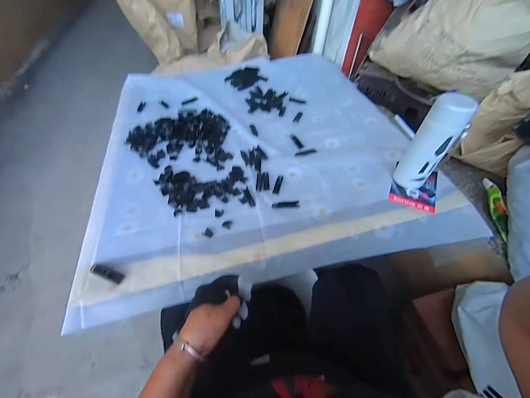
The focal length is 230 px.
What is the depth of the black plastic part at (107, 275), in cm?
45.9
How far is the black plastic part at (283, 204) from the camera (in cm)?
55.1
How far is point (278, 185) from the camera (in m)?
0.586
